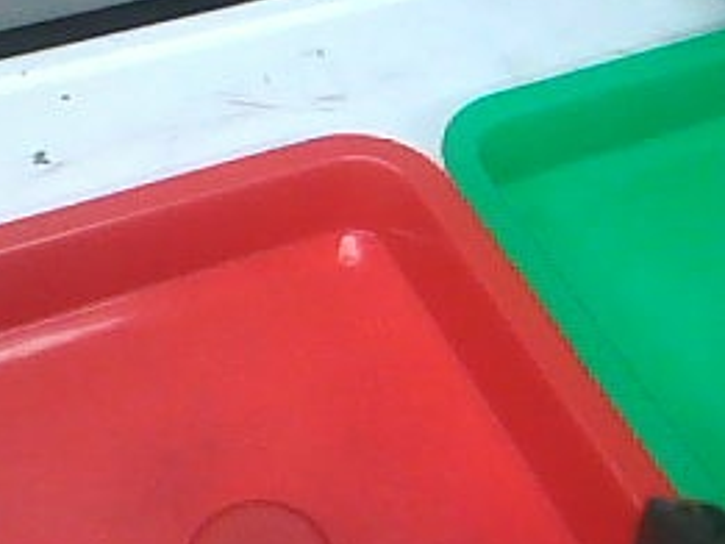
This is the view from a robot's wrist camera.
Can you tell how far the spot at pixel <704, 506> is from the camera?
0.108 meters

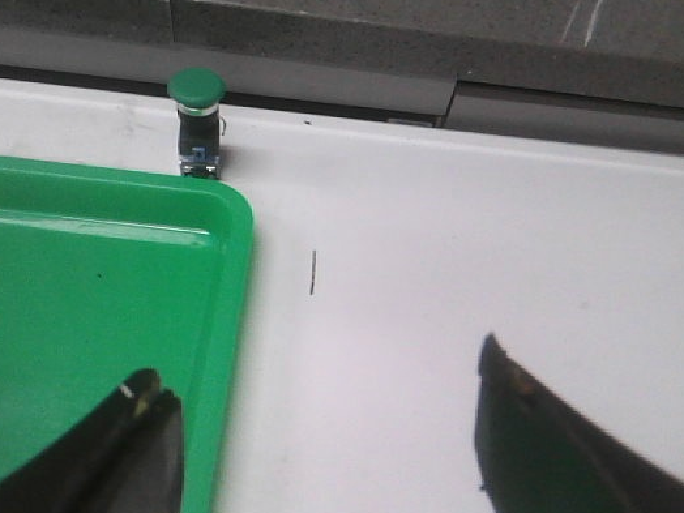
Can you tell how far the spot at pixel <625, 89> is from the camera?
0.514 meters

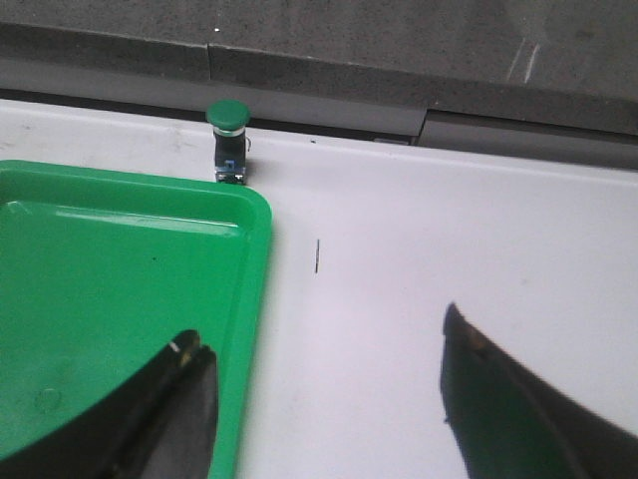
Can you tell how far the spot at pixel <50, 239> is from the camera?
0.419 meters

